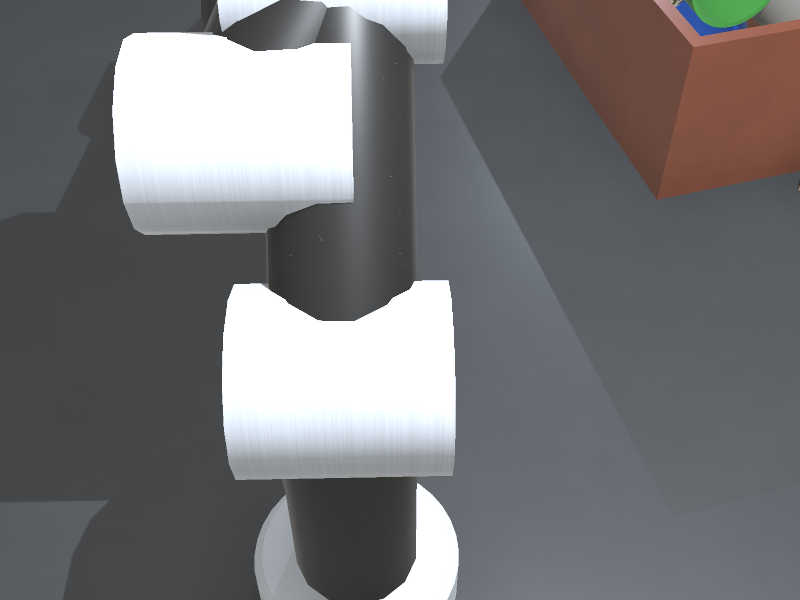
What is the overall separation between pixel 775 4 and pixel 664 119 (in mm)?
131

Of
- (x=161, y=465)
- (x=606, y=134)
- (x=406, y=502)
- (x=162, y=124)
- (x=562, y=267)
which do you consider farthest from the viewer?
(x=606, y=134)

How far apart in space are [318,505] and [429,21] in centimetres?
18.6

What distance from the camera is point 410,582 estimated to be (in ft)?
1.508

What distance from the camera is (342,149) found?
33.8 cm

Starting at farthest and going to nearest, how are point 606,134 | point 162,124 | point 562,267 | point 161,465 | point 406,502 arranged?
point 606,134 → point 562,267 → point 161,465 → point 406,502 → point 162,124

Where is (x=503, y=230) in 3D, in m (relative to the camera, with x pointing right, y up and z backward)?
(0.068, 0.046, -0.667)

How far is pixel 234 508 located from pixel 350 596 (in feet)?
0.342

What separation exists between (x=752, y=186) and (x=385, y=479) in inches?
16.61

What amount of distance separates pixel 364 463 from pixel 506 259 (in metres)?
0.316

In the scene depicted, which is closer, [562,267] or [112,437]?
[112,437]

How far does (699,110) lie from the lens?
0.637 m

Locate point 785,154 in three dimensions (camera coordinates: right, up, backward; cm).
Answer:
(26.2, 9.9, -69.0)

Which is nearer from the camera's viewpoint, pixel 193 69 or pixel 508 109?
pixel 193 69

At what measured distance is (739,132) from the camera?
2.170ft

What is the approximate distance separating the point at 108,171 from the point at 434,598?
0.404 metres

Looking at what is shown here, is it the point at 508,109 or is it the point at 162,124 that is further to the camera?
the point at 508,109

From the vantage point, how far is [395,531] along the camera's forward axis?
16.55 inches

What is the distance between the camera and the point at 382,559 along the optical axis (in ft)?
1.404

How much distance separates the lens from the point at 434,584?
18.06 inches

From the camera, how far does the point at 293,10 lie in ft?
1.135

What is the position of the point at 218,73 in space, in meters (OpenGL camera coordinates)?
(-0.061, 0.076, -0.339)

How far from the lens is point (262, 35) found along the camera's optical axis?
34.5 cm
